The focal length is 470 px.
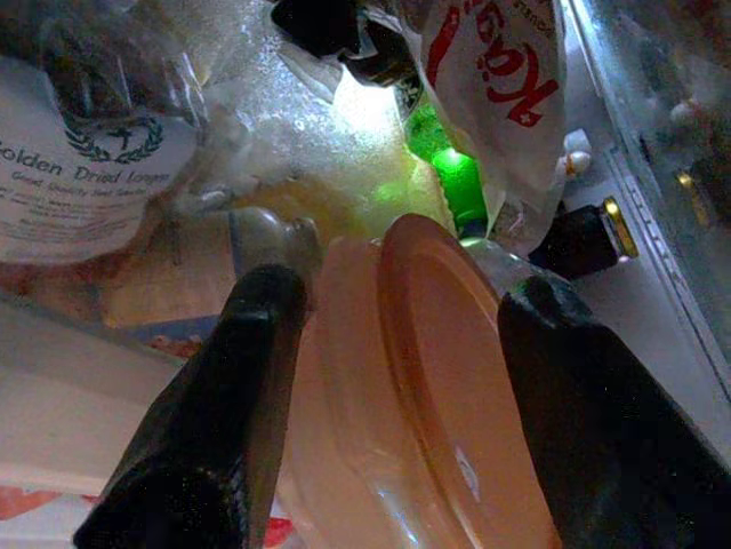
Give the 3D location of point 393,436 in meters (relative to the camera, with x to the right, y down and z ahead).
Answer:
(0.006, 0.038, 0.110)

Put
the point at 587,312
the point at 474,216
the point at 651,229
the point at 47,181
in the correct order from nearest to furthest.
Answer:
the point at 587,312, the point at 47,181, the point at 474,216, the point at 651,229

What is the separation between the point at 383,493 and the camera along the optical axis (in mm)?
109

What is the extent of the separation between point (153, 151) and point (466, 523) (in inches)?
6.40

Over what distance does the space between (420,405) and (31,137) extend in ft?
0.45

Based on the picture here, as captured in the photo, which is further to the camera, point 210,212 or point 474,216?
point 474,216

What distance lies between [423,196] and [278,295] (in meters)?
0.39

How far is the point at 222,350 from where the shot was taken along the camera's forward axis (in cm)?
6.9

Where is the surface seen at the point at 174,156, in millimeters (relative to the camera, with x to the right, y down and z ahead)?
(-78, -48, 186)

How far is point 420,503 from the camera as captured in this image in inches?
4.29

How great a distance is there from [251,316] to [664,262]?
2.019ft

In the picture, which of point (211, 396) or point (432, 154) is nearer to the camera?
point (211, 396)

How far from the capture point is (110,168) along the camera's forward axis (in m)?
0.17

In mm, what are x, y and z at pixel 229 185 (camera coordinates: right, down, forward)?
(-98, -62, 326)

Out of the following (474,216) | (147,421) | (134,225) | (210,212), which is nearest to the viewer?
(147,421)

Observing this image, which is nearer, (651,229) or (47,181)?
(47,181)

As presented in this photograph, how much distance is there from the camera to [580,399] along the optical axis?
6.6 cm

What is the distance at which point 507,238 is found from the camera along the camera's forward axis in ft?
1.24

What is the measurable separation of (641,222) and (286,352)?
0.64m

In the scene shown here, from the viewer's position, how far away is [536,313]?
8.5 cm

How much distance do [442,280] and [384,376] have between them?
0.213ft

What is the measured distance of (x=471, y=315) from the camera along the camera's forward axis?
17.9cm

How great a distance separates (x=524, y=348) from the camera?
3.43 inches
